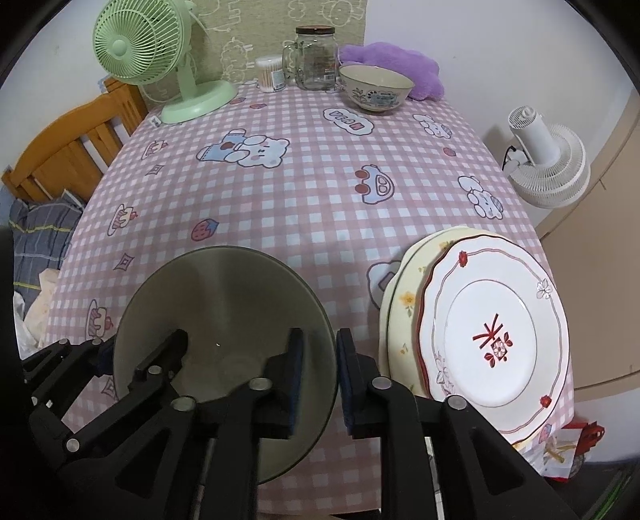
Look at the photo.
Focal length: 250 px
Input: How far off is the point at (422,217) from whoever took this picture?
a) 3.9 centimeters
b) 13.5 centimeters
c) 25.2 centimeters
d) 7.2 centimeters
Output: c
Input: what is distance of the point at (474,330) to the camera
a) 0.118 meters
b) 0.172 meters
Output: b
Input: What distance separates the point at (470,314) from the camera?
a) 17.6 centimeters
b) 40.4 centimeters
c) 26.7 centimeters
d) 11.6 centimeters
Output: a
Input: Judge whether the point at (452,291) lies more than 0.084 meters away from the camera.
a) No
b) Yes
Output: b
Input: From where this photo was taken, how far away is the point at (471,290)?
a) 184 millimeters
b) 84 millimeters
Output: a
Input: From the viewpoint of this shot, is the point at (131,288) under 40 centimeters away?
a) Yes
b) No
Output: a
